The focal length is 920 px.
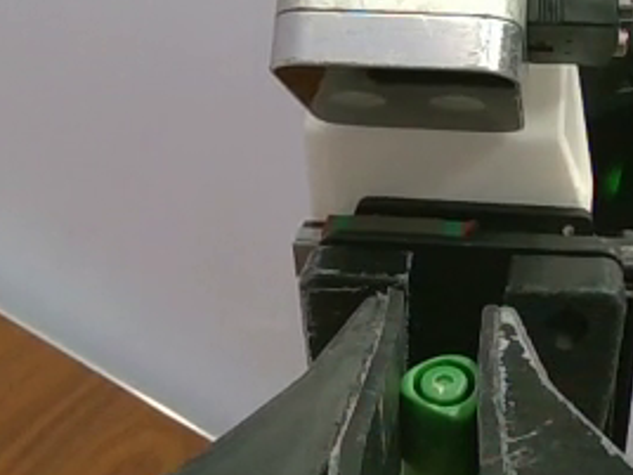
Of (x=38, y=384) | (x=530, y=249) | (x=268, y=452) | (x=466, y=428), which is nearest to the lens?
(x=268, y=452)

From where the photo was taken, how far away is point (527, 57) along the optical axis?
0.514 ft

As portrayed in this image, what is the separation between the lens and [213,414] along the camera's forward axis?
2.866ft

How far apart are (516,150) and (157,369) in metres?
0.73

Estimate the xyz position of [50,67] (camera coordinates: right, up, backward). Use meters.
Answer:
(-0.223, 0.147, -0.836)

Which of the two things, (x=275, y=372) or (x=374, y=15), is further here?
(x=275, y=372)

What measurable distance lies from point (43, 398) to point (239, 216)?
0.21 m

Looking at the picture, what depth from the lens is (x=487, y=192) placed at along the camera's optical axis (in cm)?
18.5

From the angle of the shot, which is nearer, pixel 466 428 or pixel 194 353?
pixel 466 428

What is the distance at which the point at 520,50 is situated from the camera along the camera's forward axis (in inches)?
5.71

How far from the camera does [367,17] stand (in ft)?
0.48

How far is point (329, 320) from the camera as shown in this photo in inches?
7.06

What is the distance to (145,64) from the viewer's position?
2.670 feet

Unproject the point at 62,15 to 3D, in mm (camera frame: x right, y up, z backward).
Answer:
(-211, 190, -823)

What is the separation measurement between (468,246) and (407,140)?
0.081 feet

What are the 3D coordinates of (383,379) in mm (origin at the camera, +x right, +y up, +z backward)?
(9, -19, -126)

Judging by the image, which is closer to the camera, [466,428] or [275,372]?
[466,428]

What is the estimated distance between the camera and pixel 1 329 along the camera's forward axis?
2.612 feet

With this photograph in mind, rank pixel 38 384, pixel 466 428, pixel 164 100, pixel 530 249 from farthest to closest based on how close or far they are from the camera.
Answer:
pixel 164 100, pixel 38 384, pixel 530 249, pixel 466 428

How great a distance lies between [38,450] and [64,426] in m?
0.04

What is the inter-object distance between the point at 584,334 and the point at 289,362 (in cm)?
68.7

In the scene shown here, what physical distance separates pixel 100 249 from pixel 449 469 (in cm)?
75.6

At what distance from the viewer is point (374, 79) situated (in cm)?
15.3
